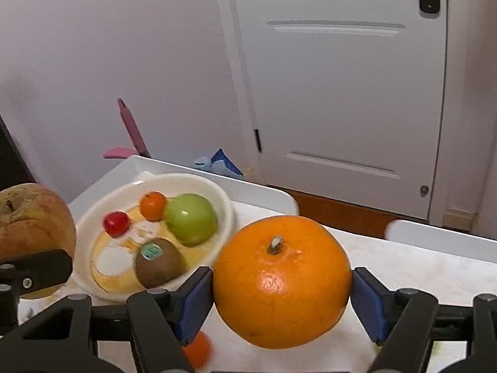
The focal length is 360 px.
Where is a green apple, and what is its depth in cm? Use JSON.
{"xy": [191, 217], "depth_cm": 36.7}
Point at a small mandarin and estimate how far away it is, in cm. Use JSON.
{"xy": [154, 204], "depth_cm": 41.8}
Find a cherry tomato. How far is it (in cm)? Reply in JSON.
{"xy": [116, 223], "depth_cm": 40.5}
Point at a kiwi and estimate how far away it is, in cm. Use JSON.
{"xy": [157, 261], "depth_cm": 32.7}
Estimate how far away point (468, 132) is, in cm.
108.4
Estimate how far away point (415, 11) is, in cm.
94.0
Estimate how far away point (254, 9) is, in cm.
120.0
